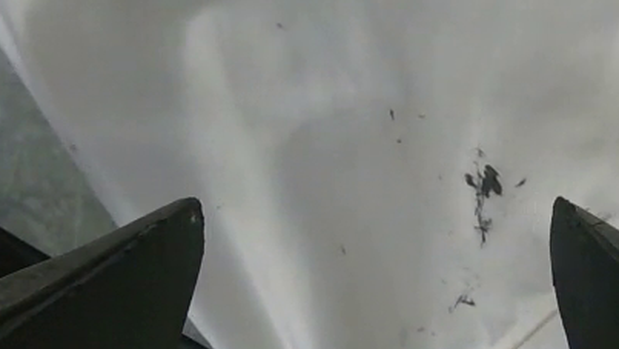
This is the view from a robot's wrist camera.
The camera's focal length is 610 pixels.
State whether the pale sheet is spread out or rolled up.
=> Spread out
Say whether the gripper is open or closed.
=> Open
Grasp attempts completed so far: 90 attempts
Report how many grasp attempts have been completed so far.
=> 90 grasp attempts have been completed so far.
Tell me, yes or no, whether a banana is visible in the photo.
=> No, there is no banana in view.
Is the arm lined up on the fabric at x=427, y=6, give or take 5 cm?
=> yes
